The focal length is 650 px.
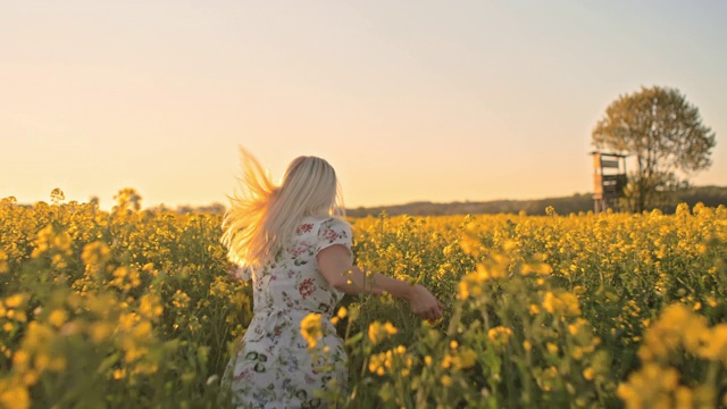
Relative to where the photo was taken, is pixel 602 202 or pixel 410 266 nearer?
pixel 410 266

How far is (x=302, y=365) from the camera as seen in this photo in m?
3.34

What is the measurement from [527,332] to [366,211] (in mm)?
21768

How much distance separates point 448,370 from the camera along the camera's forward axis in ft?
9.16

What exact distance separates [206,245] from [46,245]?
13.1 feet

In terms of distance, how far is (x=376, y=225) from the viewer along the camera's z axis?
9430mm

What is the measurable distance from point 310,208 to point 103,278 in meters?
1.16

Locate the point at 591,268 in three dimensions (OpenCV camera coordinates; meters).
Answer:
(1.89, 0.53, 5.36)

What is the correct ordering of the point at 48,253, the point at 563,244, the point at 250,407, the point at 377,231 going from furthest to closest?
the point at 377,231
the point at 563,244
the point at 48,253
the point at 250,407

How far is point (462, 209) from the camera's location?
87.5 feet

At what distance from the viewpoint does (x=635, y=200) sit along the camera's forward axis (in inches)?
1264

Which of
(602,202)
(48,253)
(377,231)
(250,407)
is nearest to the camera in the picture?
(250,407)

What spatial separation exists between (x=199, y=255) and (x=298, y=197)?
2.85 meters

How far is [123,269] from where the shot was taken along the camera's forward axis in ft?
8.49

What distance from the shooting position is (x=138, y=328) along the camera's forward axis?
2.15m

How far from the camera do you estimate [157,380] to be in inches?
91.2

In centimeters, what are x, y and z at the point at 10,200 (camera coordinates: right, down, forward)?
(-417, -5, 765)

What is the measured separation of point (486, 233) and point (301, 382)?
19.7 feet

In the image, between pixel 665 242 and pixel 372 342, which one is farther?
pixel 665 242

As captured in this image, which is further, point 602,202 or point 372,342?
point 602,202

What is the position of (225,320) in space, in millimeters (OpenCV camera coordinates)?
(-932, 786, 4363)

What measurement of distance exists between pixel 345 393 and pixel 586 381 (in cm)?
122

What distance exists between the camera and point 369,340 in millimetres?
2594
